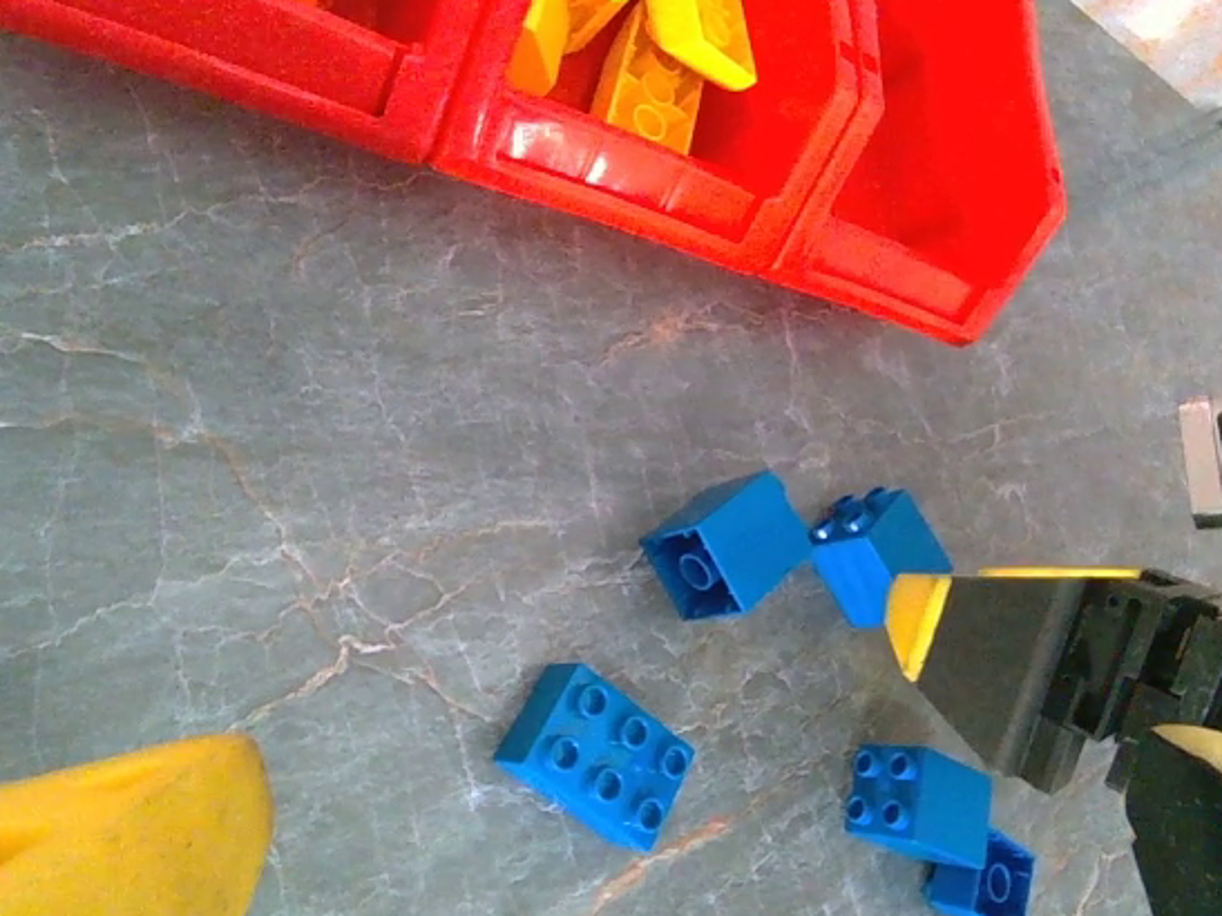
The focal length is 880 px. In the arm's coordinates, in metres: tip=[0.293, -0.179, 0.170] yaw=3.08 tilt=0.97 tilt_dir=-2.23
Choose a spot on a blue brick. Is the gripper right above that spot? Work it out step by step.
Blue brick: pixel (581, 745)
Where the gripper would land: (289, 748)
Error right in the image ≈ 0.070 m
Error up in the image ≈ 0.000 m
Image right, in the arm's axes = (cos(yaw), sin(yaw)) = (cos(3.08), sin(3.08)) = (-0.998, 0.062)
Image up, in the arm's axes = (-sin(yaw), cos(yaw)) = (-0.062, -0.998)
Move = error right × image right + error up × image up = 0.070 × (-0.998, 0.062) + 0.000 × (-0.062, -0.998) = (-0.070, 0.004) m
Goal = tip + move = (0.293, -0.179) + (-0.070, 0.004) = (0.223, -0.175) m
Distance to move = √((-0.070)² + 0.004²) = 0.070 m
Lined up (within 0.02 m)? 0.070 ≥ 0.02, so no
